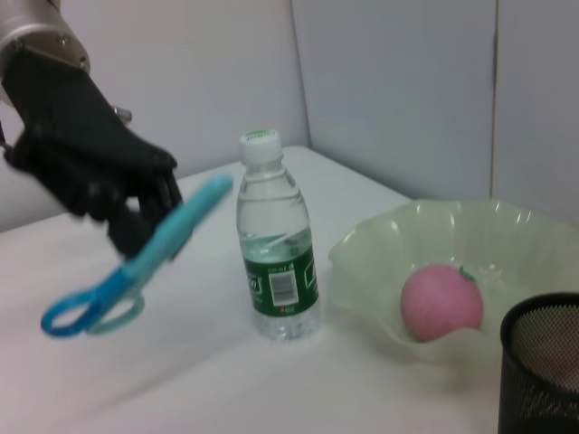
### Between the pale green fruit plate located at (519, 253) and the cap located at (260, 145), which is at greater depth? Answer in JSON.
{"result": "pale green fruit plate"}

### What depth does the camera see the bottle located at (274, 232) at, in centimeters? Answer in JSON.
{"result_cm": 43.2}

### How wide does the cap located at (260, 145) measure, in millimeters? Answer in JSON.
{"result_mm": 29}

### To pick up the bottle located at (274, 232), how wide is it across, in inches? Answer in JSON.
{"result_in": 2.3}

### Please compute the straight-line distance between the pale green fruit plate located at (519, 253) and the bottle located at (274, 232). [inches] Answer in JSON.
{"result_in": 9.2}

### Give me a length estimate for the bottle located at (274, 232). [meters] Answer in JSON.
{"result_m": 0.181}

